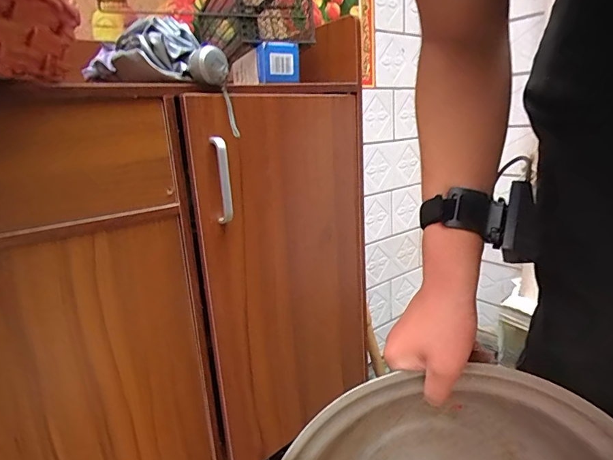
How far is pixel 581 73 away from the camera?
400mm

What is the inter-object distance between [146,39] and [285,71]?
0.185 m

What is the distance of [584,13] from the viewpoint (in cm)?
39.0

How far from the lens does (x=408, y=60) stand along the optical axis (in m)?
1.119

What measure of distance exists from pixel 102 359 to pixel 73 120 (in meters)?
0.275

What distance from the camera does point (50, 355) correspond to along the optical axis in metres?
0.433

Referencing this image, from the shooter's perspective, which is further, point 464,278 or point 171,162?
point 171,162

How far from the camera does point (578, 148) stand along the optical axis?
1.328ft

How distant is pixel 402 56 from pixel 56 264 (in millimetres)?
1017

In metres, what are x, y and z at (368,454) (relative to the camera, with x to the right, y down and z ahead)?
(0.074, 0.269, 0.475)

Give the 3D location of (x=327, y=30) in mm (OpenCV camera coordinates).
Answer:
(34, -322, 642)

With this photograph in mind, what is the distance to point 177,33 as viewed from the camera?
45.4cm

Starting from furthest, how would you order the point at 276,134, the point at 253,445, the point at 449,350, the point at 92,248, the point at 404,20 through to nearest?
the point at 404,20 → the point at 253,445 → the point at 276,134 → the point at 92,248 → the point at 449,350

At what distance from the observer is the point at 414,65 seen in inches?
44.33

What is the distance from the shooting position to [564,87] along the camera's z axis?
413 millimetres

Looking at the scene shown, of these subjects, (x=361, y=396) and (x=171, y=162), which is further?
(x=171, y=162)

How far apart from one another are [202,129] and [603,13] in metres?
0.417

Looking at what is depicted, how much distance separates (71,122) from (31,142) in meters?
0.041

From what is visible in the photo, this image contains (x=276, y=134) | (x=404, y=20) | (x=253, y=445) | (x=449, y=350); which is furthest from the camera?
(x=404, y=20)

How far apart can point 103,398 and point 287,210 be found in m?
0.334

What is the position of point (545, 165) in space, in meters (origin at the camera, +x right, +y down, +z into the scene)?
(0.259, -0.070, 0.431)

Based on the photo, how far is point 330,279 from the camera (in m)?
0.654
